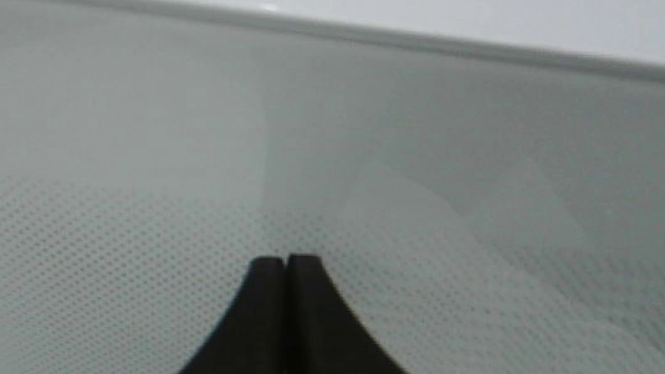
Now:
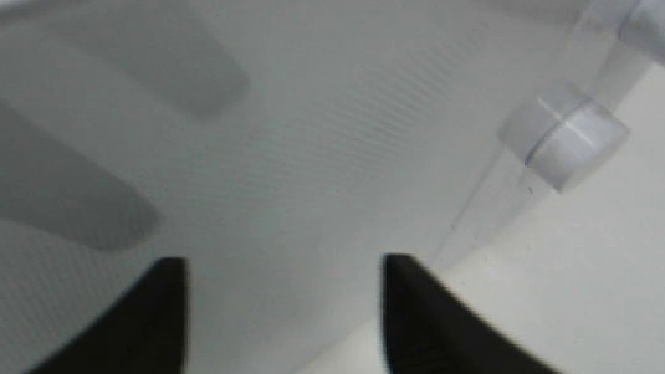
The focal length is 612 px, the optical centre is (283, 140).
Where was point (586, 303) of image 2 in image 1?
out of view
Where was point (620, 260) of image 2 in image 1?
out of view
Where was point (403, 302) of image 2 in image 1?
on the gripper
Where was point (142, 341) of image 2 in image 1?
on the gripper
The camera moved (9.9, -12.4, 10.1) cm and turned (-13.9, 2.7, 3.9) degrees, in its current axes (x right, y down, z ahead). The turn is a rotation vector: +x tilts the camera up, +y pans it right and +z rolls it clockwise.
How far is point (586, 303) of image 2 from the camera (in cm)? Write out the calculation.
Match in image 1: out of view, so can't triangulate
Depth ≈ 34.7 cm
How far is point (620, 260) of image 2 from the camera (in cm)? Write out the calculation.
Match in image 1: out of view, so can't triangulate
Depth ≈ 36.6 cm
